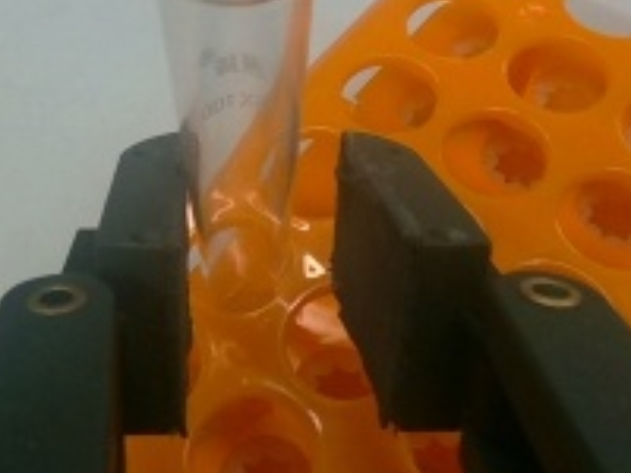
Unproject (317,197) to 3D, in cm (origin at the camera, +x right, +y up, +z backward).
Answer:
(0.0, 0.6, -11.3)

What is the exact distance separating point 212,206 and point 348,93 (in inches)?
2.47

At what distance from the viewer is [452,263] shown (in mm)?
76

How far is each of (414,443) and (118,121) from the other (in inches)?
5.13

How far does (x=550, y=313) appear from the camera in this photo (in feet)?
0.239

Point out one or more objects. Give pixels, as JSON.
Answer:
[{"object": "clear uncapped tube", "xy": [231, 89]}]

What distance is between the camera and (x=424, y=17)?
0.150m

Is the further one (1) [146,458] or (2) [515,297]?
(1) [146,458]

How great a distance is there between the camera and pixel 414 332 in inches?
3.12

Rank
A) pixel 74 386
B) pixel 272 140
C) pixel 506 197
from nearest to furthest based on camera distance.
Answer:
pixel 74 386
pixel 272 140
pixel 506 197

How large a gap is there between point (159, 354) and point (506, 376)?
0.119 feet

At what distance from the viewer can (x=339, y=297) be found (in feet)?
0.327

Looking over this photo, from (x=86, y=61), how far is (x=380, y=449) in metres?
0.155

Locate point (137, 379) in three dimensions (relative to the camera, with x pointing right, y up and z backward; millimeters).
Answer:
(-20, -16, -77)

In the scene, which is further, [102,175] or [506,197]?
[102,175]

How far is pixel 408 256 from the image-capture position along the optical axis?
76mm

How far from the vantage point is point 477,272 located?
77mm

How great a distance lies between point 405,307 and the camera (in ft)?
0.257
